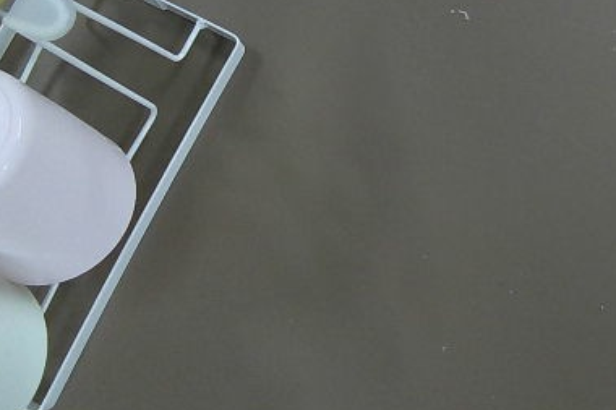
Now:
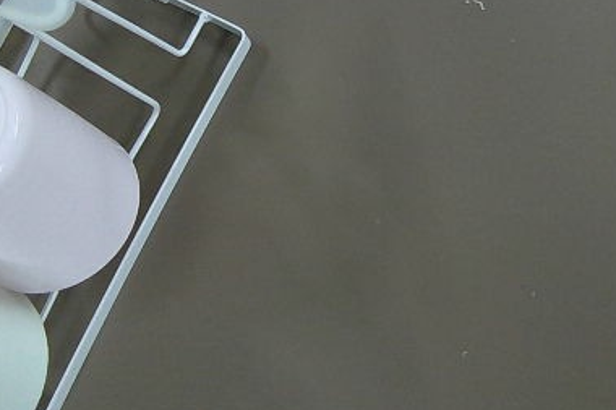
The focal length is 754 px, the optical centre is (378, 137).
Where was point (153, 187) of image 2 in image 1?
[150, 184]
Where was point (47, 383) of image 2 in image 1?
[47, 370]
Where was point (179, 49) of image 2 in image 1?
[175, 54]
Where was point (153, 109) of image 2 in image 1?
[150, 111]
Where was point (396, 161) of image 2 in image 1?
[381, 163]
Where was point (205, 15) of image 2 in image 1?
[201, 22]
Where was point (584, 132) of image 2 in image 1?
[562, 137]
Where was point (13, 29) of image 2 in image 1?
[17, 37]
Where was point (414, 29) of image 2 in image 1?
[401, 38]
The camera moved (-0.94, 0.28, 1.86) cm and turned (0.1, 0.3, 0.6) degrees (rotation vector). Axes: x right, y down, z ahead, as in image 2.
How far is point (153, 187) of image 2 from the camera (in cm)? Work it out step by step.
Match in image 1: (150, 184)
Lens distortion: small
With the camera's turn undone = (150, 184) rotated by (-0.1, -0.3, -0.6) degrees = (146, 188)
Parallax in x = 146 − 153 = -7 px, too small to triangulate
Depth by eye ≈ 40.3 cm
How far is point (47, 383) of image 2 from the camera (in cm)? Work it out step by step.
Match in image 1: (47, 370)
Lens distortion: small
With the camera's turn undone = (47, 370) rotated by (-0.1, -0.3, -0.6) degrees = (45, 375)
Parallax in y = 375 − 383 = -8 px, too small to triangulate
Depth by eye ≈ 38.5 cm
